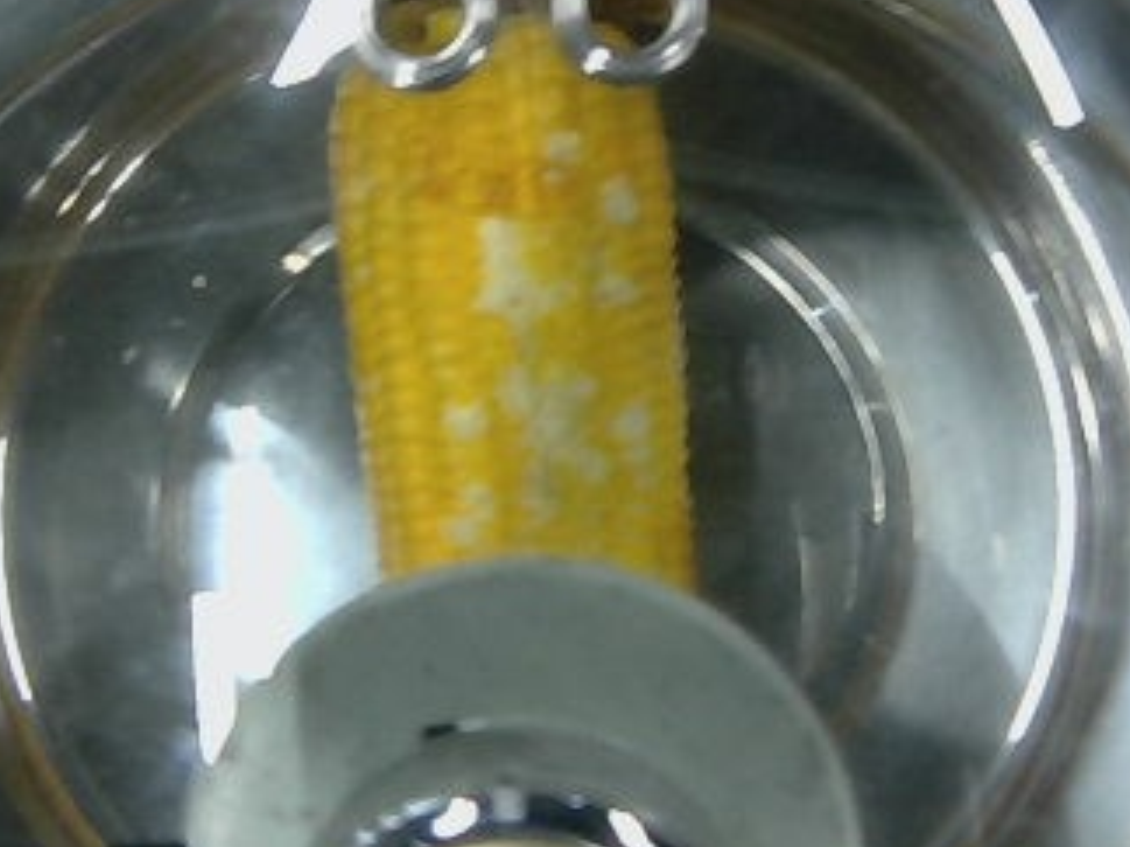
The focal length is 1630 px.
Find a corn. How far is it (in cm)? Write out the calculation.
Position in the image: (505, 194)
Edge pixels: (348, 316), (676, 296)
Span in pixels = sqrt((676 - 348)^2 + (316 - 296)^2) = 329 px
True span ≈ 4.9 cm
Distance from the camera = focal length * true span / span in pixels = 1630 * 4.9 / 329 = 24.3 cm
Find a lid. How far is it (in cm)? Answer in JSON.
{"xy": [1096, 481], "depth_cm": 27.6}
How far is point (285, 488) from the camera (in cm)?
29.8
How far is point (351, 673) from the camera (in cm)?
16.3
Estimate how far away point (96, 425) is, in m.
0.288
